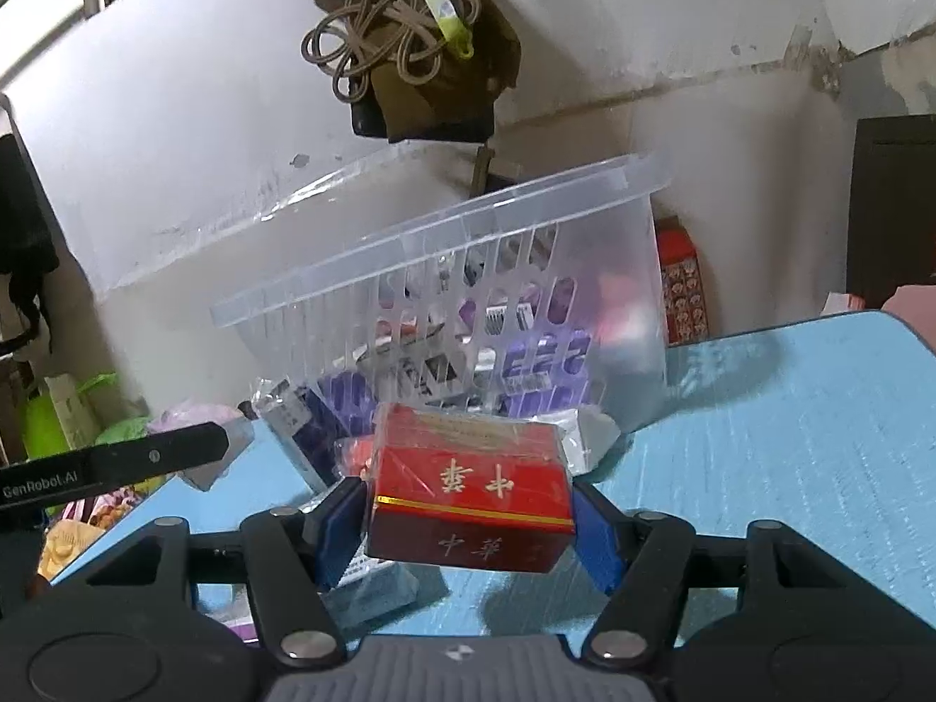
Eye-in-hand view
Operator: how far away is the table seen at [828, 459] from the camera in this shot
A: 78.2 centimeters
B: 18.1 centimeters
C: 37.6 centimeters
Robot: B
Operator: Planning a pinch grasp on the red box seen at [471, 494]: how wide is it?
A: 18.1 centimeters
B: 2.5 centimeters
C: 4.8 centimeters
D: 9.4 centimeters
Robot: C
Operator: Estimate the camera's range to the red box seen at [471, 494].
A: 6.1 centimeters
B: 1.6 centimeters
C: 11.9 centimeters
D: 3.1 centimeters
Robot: C
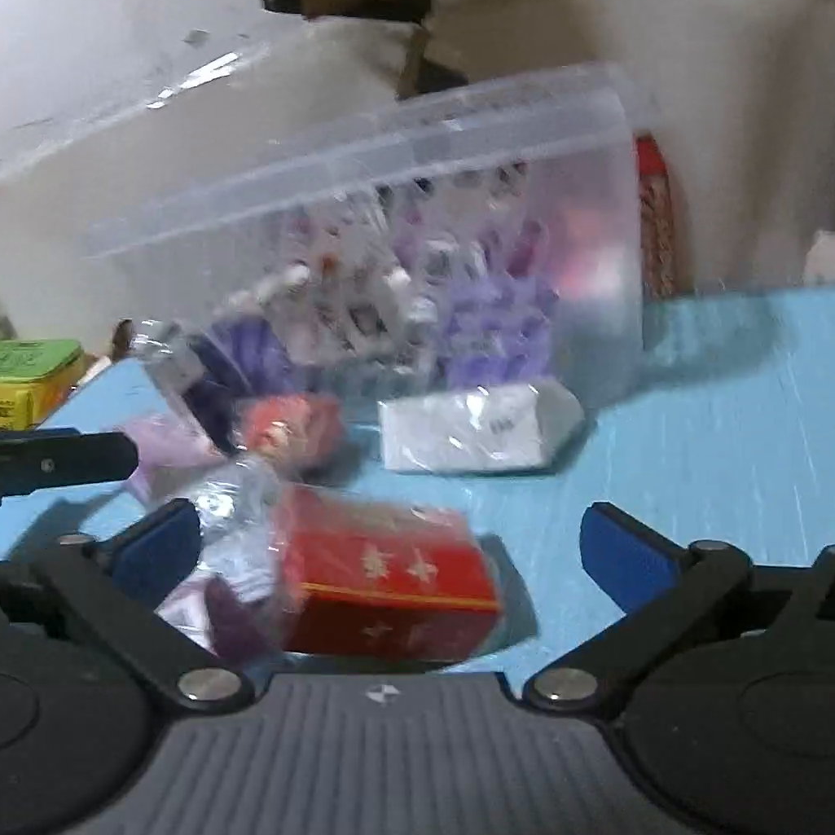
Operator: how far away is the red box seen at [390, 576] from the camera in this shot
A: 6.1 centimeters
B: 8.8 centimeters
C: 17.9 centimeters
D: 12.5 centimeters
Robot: D
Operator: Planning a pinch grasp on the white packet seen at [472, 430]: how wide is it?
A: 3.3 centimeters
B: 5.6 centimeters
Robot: A
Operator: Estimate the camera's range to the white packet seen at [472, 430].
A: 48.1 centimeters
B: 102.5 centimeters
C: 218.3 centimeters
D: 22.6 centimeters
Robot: D
